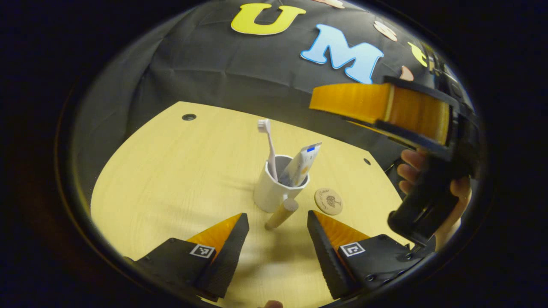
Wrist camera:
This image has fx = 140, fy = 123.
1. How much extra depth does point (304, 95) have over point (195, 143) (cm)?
21.2
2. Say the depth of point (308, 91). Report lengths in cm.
53.8
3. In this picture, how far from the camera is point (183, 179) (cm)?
24.7
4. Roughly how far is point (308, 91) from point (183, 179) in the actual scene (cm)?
60.3
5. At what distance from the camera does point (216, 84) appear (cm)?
50.3
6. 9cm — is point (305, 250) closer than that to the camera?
No
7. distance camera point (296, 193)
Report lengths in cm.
22.4
